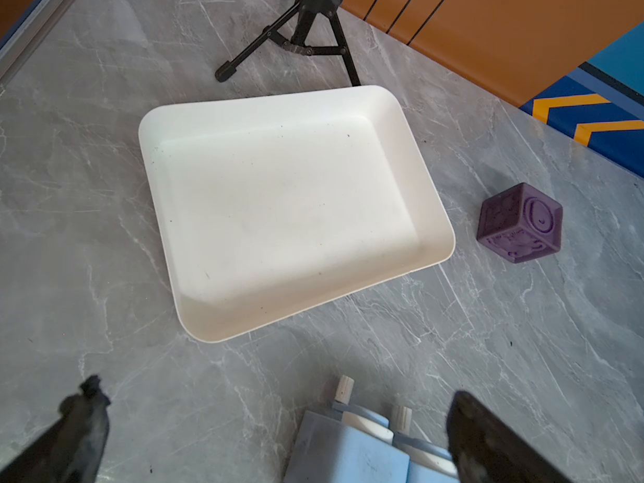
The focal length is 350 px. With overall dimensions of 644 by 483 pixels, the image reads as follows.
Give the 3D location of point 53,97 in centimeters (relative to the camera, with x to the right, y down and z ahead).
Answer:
(-24.3, -12.1, 28.1)

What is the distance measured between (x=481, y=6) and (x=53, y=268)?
1.813ft

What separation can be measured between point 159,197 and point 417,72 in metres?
0.373

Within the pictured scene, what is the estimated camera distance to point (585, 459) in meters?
0.410

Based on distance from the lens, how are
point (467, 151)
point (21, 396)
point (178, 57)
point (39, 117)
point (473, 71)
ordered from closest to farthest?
point (21, 396), point (39, 117), point (178, 57), point (467, 151), point (473, 71)

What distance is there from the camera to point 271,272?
1.055 ft

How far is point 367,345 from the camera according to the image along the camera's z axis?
344mm

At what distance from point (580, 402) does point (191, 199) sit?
0.458m

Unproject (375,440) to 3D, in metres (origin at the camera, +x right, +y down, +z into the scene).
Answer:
(0.032, 0.119, 0.242)

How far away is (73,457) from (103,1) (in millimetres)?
410

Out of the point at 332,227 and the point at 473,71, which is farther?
the point at 473,71

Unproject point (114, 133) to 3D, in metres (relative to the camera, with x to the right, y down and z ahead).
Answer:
(-0.191, -0.092, 0.295)

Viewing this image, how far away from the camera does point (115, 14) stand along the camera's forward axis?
0.325 m

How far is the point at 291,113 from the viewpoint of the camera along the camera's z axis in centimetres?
36.0

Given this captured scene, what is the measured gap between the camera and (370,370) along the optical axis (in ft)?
1.107

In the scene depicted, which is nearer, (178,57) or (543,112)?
(178,57)

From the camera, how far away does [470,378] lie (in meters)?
0.379

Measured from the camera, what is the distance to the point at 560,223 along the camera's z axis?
0.412 meters

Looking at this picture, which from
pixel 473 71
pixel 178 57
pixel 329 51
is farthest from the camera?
pixel 473 71

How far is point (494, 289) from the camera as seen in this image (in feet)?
1.396

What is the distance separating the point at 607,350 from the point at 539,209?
19.1cm

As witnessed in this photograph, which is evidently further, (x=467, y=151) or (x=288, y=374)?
(x=467, y=151)

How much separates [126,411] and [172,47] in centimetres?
32.1
